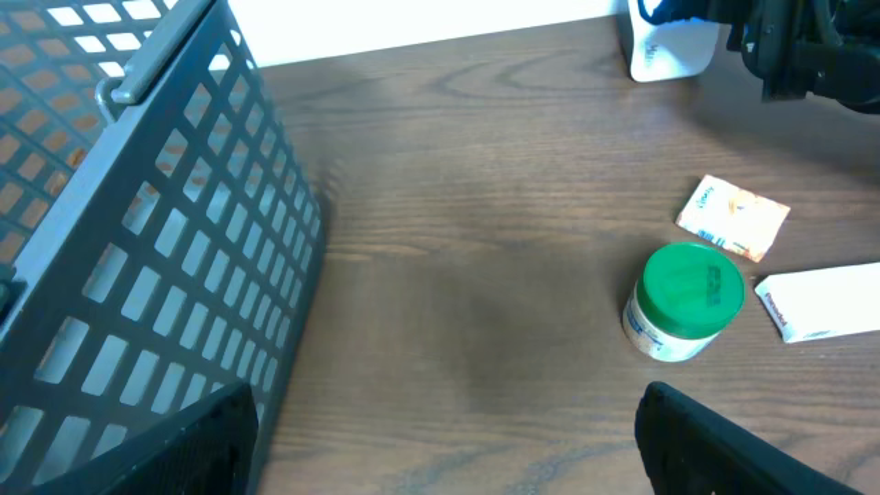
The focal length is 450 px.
Tell me the actual length of the green-lidded jar.
A) 33 millimeters B) 56 millimeters C) 94 millimeters D) 157 millimeters
C)

If I drew a straight line from the green-lidded jar at (685, 301) to the long white package at (820, 301), how long would it be?
A) 287 millimeters B) 136 millimeters
B)

